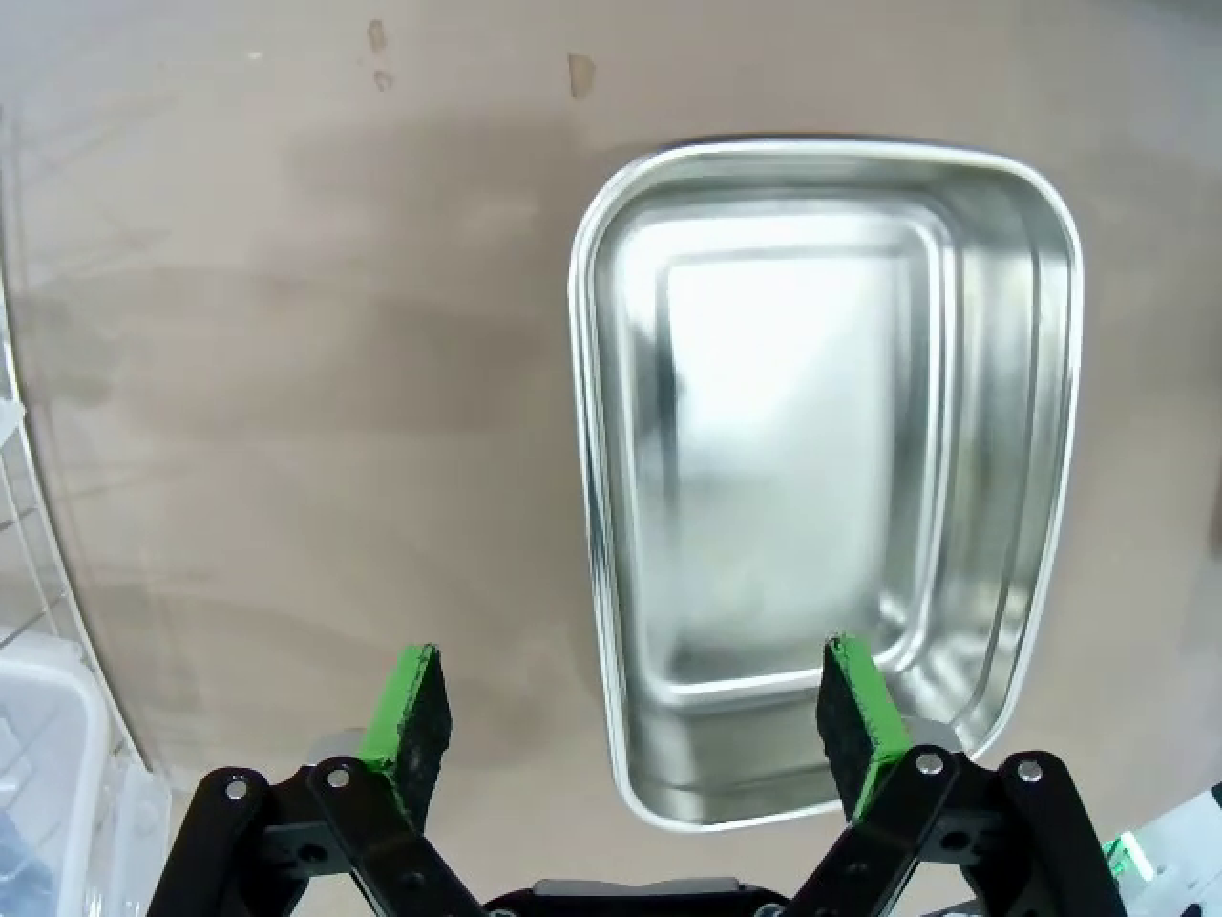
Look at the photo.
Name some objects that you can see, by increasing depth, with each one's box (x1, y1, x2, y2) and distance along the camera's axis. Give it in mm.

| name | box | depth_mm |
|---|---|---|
| stainless steel tray | [569, 139, 1083, 831] | 202 |
| white wire rack | [0, 269, 147, 766] | 210 |

